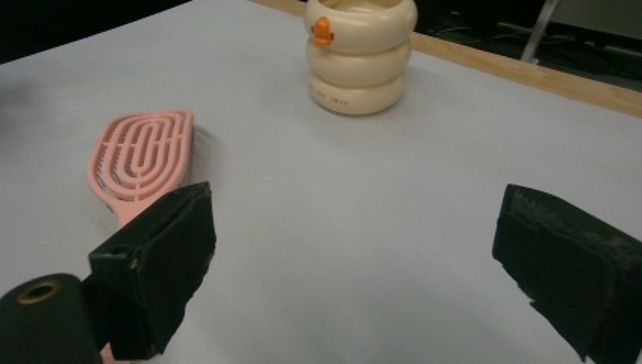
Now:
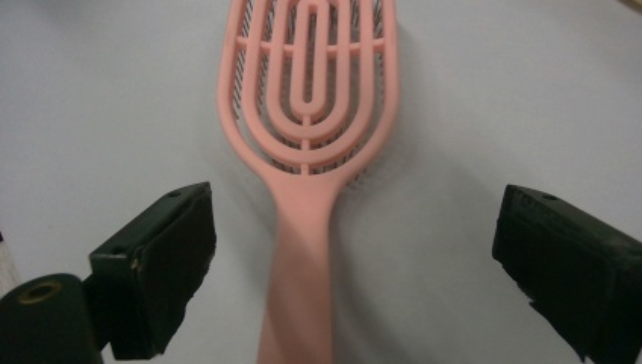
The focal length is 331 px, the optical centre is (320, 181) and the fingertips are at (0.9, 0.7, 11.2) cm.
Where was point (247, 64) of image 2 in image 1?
[107, 154]
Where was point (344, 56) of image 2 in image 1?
[162, 145]
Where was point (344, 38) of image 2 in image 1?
[164, 137]
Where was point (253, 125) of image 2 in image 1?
[107, 180]
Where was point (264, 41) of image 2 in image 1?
[119, 143]
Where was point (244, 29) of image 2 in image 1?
[108, 139]
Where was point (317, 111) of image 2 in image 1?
[145, 170]
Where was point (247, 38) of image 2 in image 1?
[109, 143]
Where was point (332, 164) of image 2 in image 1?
[151, 193]
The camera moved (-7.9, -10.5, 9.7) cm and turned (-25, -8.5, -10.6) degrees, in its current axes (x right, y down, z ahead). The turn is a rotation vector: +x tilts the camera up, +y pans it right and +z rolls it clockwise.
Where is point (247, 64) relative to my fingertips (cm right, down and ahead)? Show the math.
In image 1: (107, 154)
Lens distortion: small
Corrected for the turn = (107, 154) rotated by (25, 8.5, 10.6) degrees = (166, -38)
Disparity in y = -38 - 64 = -102 px
Pixels from centre = -38 - 181 = -219 px
Depth = (focal length * move down - pixels from centre * move ahead) / disparity = (331 * (-10.5) - (-219) * 9.7) / (-102) = (-3475.5 - (-2124.3)) / (-102) = -1351.2 / (-102) = 13.2 cm
Right of the camera = (x - centre x) * depth / focal length = (247 - 320) * 13.2 / 331 = -2.9 cm
Down from the camera = (y - centre y) * depth / focal length = (64 - 181) * 13.2 / 331 = -4.7 cm
Offset = (right, down, depth) - fingertips = (-2.9, -4.7, 13.2) - (0.9, 0.7, 11.2) = (-3.8, -5.4, 2.0) cm
Would closing now pinch that exact spot? no
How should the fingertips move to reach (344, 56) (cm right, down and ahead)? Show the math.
In image 1: (162, 145)
Lens distortion: small
Corrected for the turn = (162, 145) rotated by (25, 8.5, 10.6) degrees = (222, -41)
Disparity in x = 222 - 344 = -122 px
Pixels from centre = 222 - 320 = -98 px
Depth = (focal length * move right - pixels from centre * move ahead) / disparity = (331 * (-7.9) - (-98) * 9.7) / (-122) = (-2614.9 - (-950.6)) / (-122) = -1664.3 / (-122) = 13.6 cm
Right of the camera = (x - centre x) * depth / focal length = (344 - 320) * 13.6 / 331 = 1.0 cm
Down from the camera = (y - centre y) * depth / focal length = (56 - 181) * 13.6 / 331 = -5.1 cm
Offset = (right, down, depth) - fingertips = (1.0, -5.1, 13.6) - (0.9, 0.7, 11.2) = (0.1, -5.8, 2.4) cm
Would closing now pinch that exact spot? no
